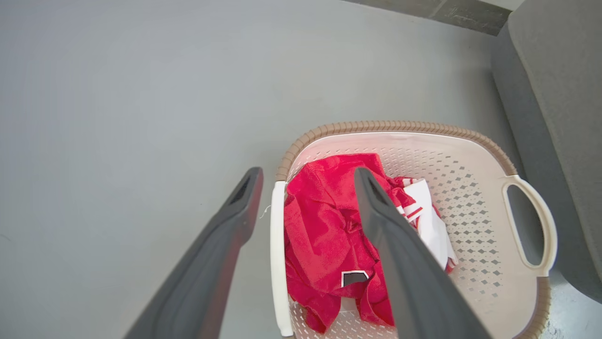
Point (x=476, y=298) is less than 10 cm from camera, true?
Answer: Nope.
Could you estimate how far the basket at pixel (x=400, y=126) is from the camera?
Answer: About 23.8 cm from the camera.
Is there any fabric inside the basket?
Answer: Yes, there is fabric inside the basket.
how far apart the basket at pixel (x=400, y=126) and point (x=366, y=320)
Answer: ~22.2 cm
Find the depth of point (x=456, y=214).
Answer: It's about 30.1 cm away.
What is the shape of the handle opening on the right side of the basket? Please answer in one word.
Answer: Oval
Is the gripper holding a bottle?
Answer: No, the gripper is not holding a bottle.
